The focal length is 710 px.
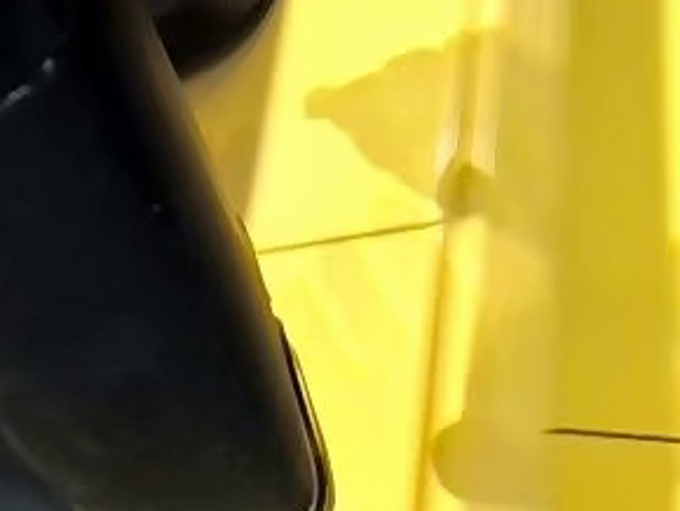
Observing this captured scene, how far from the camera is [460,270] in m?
0.23

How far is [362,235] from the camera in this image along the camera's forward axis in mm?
248

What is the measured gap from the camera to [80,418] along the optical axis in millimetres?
70

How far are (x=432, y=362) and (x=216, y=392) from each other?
15.1cm

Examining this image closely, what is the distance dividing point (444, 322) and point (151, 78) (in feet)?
0.57

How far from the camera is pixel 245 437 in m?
0.08

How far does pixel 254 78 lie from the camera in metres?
0.32

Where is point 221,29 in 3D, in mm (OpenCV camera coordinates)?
(-55, -106, 318)

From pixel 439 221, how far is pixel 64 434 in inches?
6.88

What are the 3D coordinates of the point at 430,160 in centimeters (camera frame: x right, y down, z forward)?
(3.0, -3.2, 24.3)

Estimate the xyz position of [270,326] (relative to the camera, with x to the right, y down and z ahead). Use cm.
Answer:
(-0.8, 0.8, 7.9)

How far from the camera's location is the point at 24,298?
0.06 meters

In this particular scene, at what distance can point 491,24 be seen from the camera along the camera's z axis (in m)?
0.26

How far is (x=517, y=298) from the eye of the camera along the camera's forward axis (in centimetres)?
26.7

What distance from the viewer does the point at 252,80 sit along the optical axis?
318 millimetres

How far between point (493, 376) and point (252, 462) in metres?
0.17
